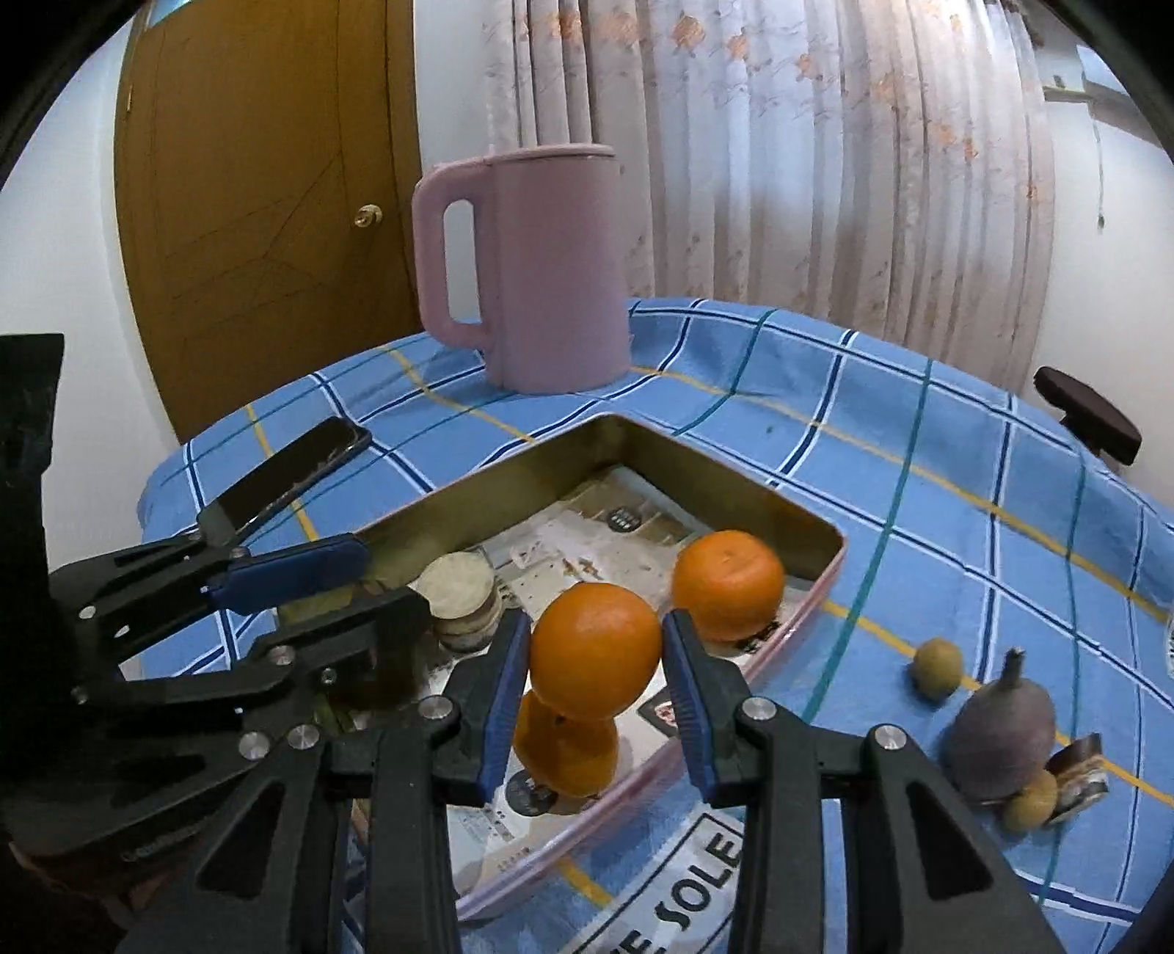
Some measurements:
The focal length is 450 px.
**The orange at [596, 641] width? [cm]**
About 3.3 centimeters, judging by the image.

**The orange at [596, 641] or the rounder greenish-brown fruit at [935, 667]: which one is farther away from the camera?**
The rounder greenish-brown fruit is more distant.

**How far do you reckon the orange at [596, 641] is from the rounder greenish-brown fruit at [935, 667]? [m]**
Close to 0.149 meters.

